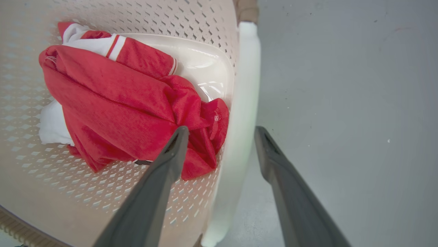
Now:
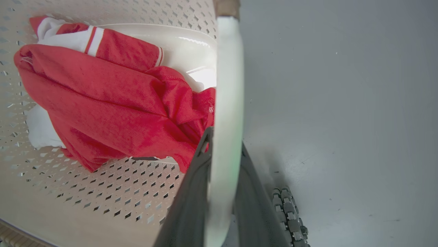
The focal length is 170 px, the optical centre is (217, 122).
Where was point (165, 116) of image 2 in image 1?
moved
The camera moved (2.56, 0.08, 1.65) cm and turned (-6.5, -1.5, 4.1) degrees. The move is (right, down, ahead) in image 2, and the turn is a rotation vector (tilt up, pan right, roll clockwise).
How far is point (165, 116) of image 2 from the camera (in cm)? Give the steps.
In image 1: it moved, so can't triangulate
Depth by eye ≈ 19.9 cm
